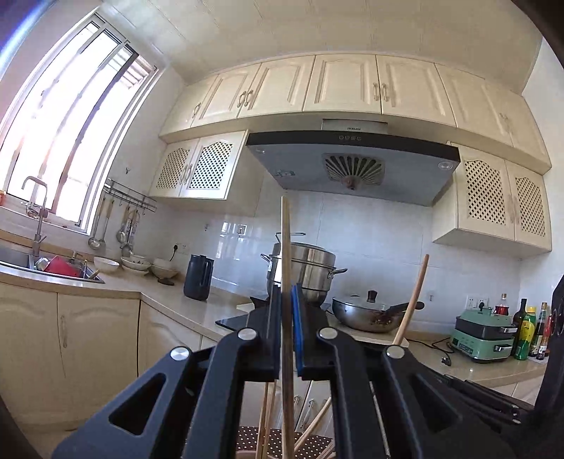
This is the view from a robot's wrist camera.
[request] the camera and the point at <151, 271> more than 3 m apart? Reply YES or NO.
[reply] NO.
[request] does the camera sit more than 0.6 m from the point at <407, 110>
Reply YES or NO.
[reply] YES.
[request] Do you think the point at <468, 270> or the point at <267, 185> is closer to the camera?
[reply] point at <468, 270>
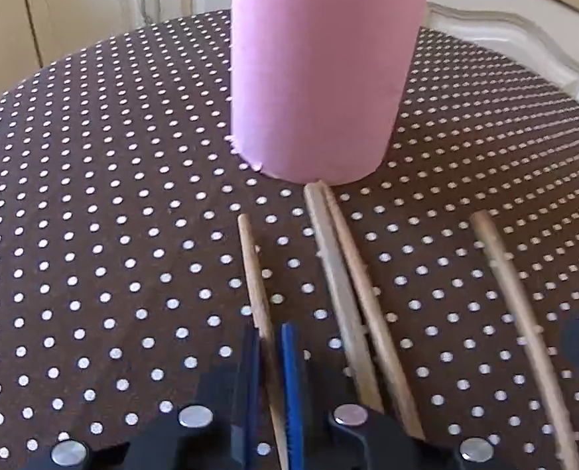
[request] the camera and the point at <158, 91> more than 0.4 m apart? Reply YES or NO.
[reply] NO.
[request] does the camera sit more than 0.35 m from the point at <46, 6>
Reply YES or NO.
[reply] YES.
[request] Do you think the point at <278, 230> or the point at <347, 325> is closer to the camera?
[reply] point at <347, 325>
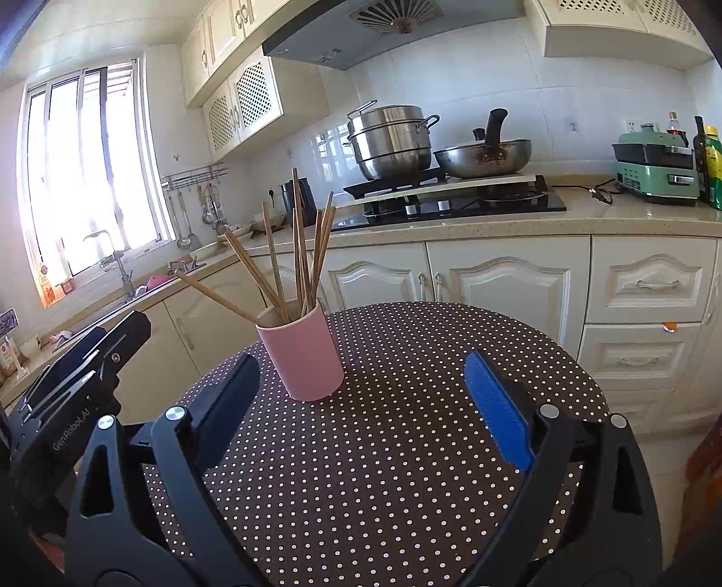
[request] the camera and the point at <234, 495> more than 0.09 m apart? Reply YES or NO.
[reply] YES.
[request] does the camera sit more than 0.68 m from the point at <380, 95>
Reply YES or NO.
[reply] YES.
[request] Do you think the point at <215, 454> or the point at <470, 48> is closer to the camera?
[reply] point at <215, 454>
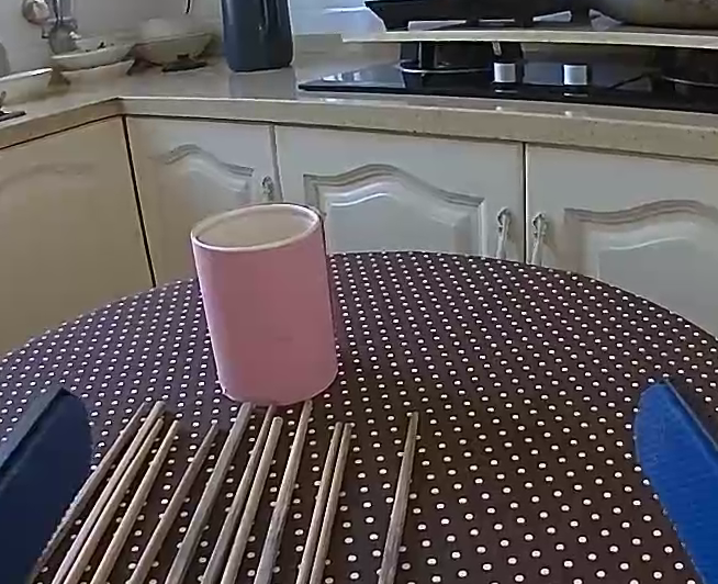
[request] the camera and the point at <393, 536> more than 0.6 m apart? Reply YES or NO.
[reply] NO.
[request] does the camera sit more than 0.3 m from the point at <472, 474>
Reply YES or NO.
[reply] YES.
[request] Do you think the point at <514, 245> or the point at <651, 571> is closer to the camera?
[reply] point at <651, 571>
